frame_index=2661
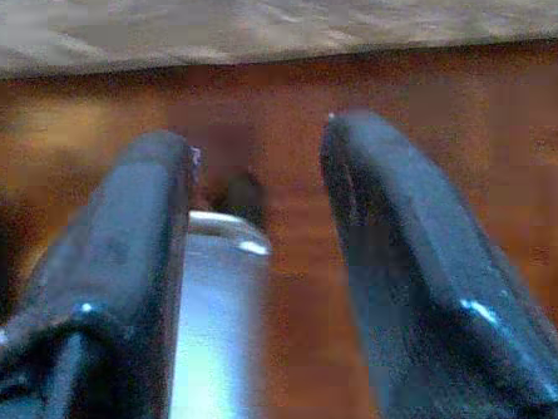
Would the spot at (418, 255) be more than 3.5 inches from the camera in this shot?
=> no
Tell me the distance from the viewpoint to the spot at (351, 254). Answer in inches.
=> 3.3 inches
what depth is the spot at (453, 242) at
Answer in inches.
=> 2.5 inches
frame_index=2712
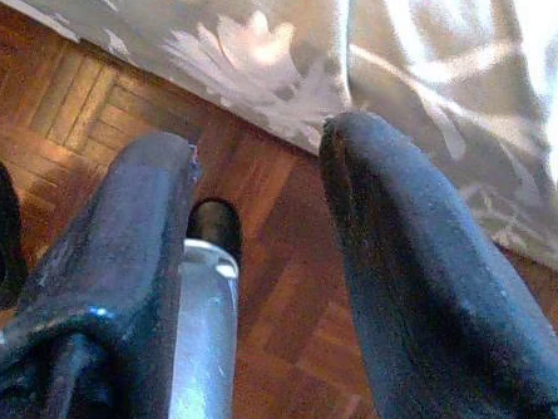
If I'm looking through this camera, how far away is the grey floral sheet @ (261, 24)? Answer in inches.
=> 10.0 inches
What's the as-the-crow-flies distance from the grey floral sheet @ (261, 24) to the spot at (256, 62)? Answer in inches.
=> 1.3 inches
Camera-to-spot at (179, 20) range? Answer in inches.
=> 10.7 inches
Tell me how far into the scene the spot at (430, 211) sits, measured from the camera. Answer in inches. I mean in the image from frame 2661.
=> 2.6 inches
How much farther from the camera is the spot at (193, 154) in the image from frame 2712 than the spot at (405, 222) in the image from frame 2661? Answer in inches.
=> 1.0 inches
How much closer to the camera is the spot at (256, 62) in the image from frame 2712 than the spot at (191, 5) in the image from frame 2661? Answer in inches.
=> 2.7 inches
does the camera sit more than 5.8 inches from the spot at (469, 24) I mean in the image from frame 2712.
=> yes
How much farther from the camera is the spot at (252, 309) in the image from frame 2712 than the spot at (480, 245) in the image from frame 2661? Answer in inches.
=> 24.9 inches
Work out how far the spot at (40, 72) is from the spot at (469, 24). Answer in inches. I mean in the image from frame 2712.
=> 22.2 inches
